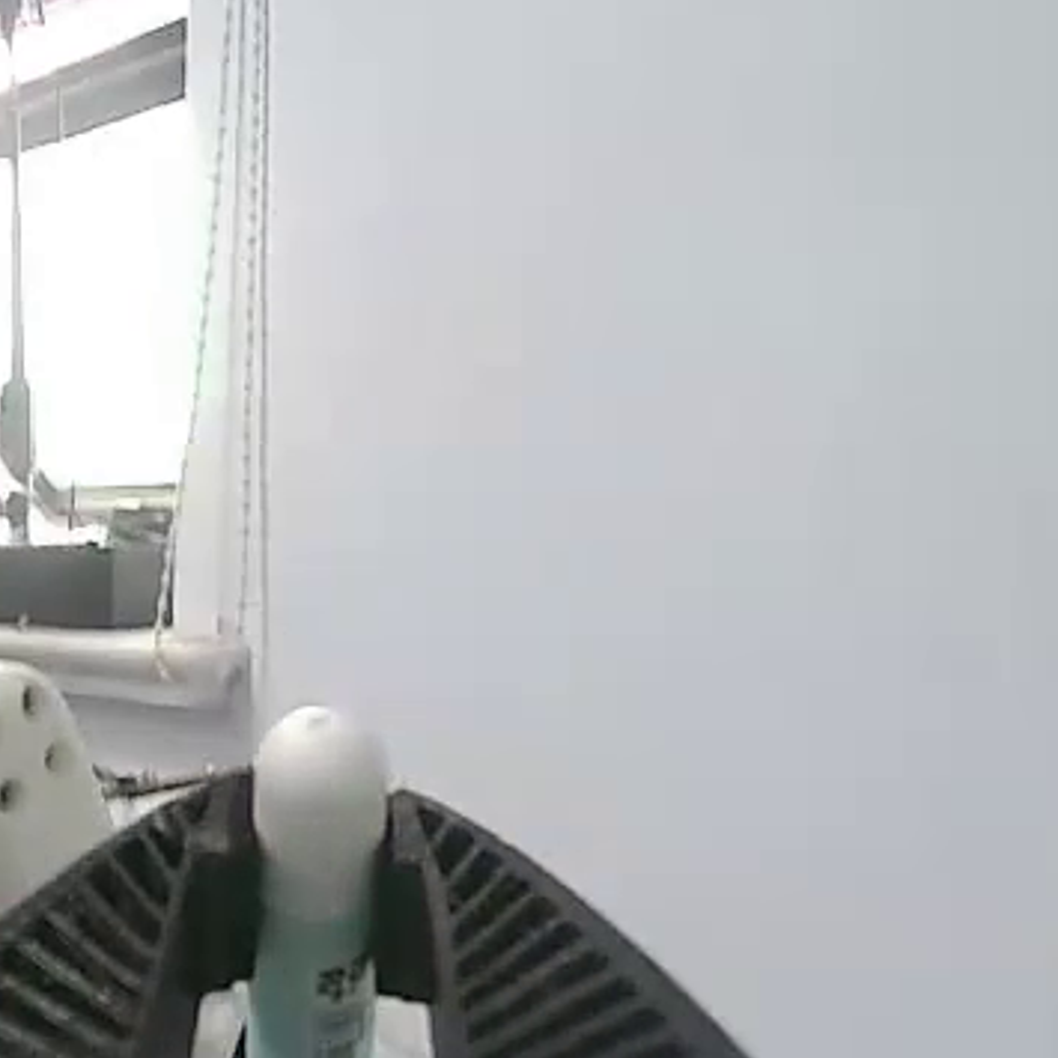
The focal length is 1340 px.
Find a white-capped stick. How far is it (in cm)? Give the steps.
Location: (317, 1044)
Edges: (253, 979), (375, 983)
Span in the image = √((375 - 253)² + (983 - 979)²) = 122 px
True span ≈ 1.2 cm
Depth = focal length · true span / span in the image = 1340 · 1.2 / 122 = 13.2 cm
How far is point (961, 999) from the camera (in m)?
0.47
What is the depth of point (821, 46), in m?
0.50
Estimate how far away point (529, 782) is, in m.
0.58
